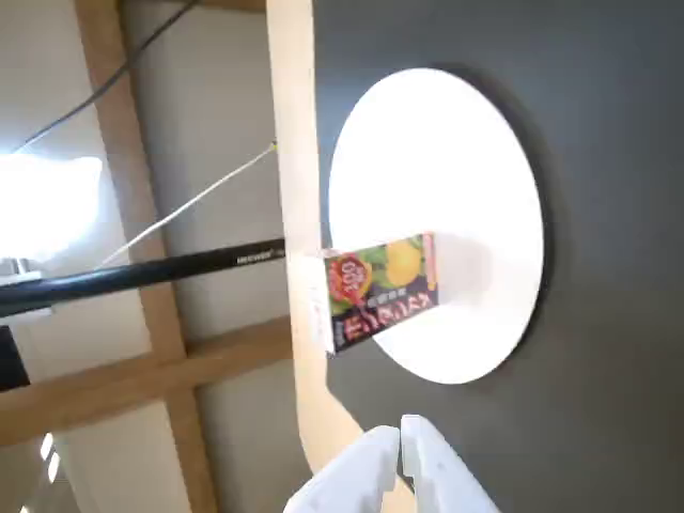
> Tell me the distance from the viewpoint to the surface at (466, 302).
~28.6 centimeters.
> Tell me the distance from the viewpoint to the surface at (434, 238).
~29.8 centimeters.
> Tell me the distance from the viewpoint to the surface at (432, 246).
~29.6 centimeters.
